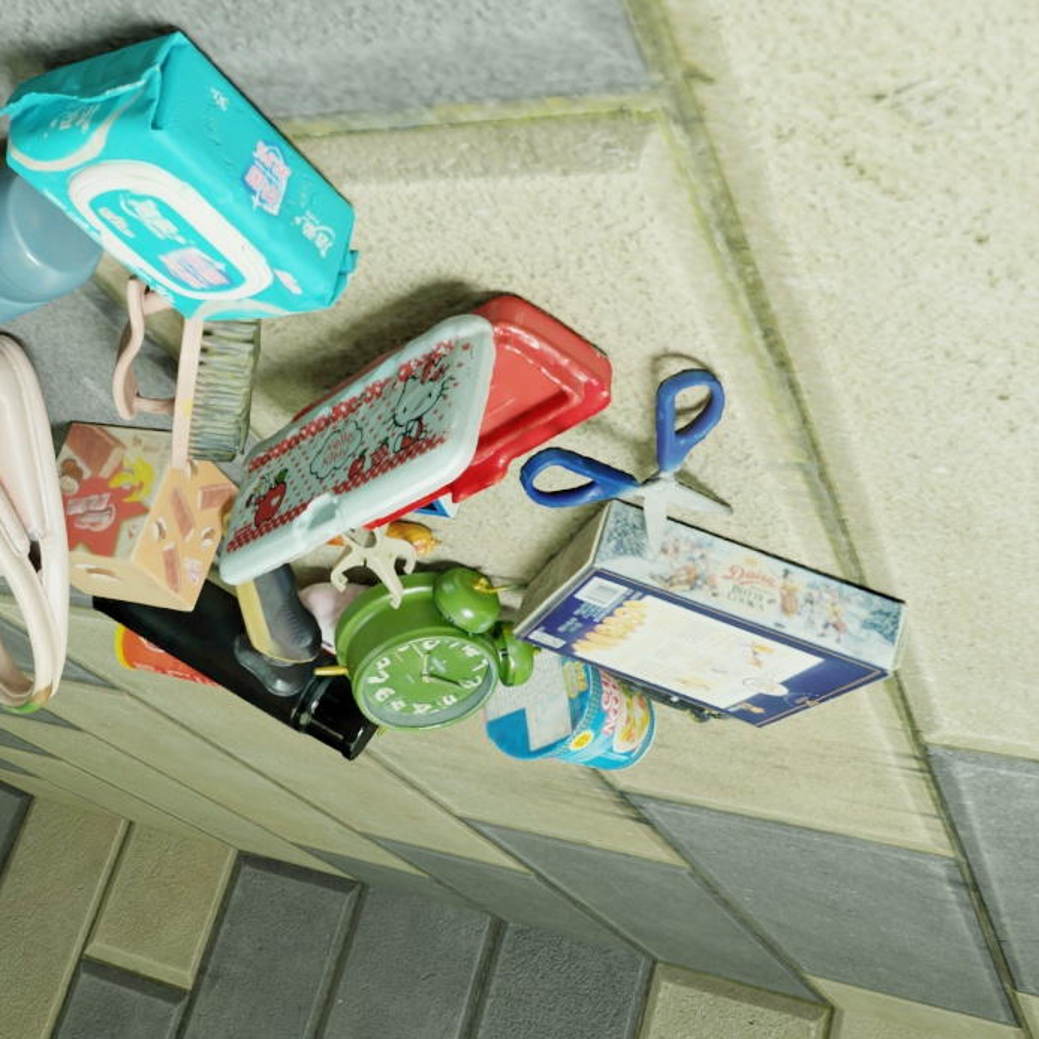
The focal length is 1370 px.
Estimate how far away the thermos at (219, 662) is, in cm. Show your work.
Opposite edges: (94, 597), (353, 760)
Actual size across the line of sight ≈ 24.2 cm
Size in pixels = sqrt((353 - 94)^2 + (760 - 597)^2) = 306 px
Distance = focal length * actual size / size in pixels = 1370 * 24.2 / 306 = 108.3 cm
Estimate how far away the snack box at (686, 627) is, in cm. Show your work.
Opposite edges: (546, 564), (875, 682)
Actual size across the line of sight ≈ 21.3 cm
Size in pixels = sqrt((875 - 546)^2 + (682 - 564)^2) = 350 px
Distance = focal length * actual size / size in pixels = 1370 * 21.3 / 350 = 83.4 cm
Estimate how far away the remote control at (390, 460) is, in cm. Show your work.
Opposite edges: (303, 449), (475, 449)
Actual size across the line of sight ≈ 9.6 cm
Size in pixels = 475 - 303 = 172 px
Distance = focal length * actual size / size in pixels = 1370 * 9.6 / 172 = 76.5 cm
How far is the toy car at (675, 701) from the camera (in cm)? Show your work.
Opposite edges: (613, 677), (726, 718)
Actual size across the line of sight ≈ 8.4 cm
Size in pixels = sqrt((726 - 613)^2 + (718 - 677)^2) = 120 px
Distance = focal length * actual size / size in pixels = 1370 * 8.4 / 120 = 95.9 cm
